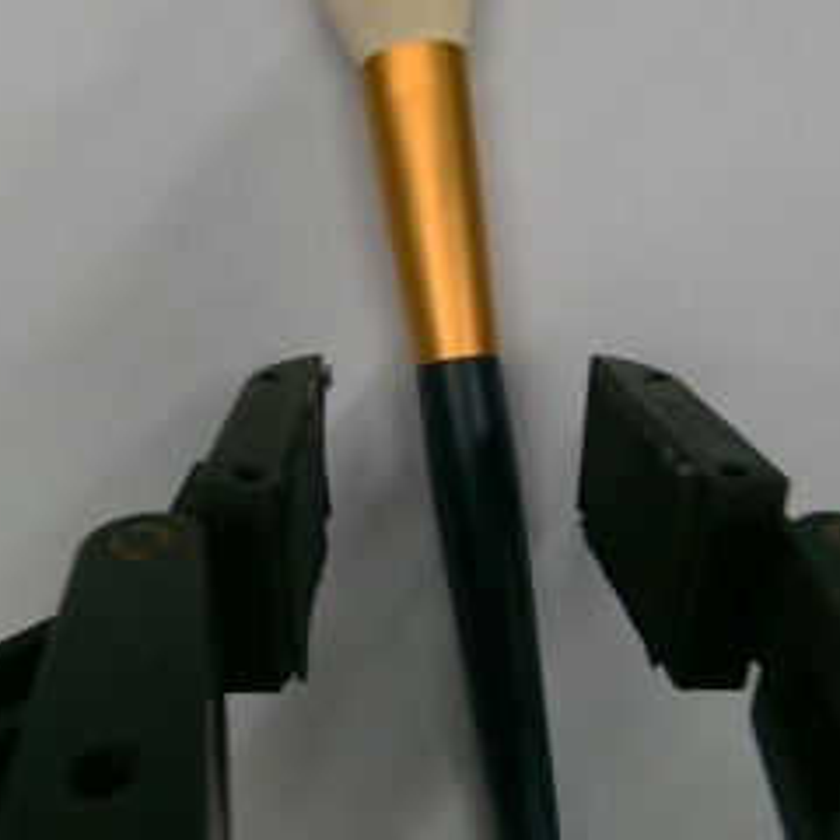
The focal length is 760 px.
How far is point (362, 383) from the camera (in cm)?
11.8
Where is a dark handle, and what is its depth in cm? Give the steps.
Position in the image: (463, 411)
Opposite edges: (457, 606), (529, 596)
Size in pixels = sqrt((529 - 457)^2 + (606 - 596)^2) = 73 px
Actual size ≈ 1.0 cm
Distance from the camera = focal length * actual size / size in pixels = 760 * 1.0 / 73 = 10.4 cm
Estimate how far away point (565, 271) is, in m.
0.120
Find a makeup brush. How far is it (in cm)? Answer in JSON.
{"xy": [404, 36], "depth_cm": 10.7}
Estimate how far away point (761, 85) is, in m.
0.123
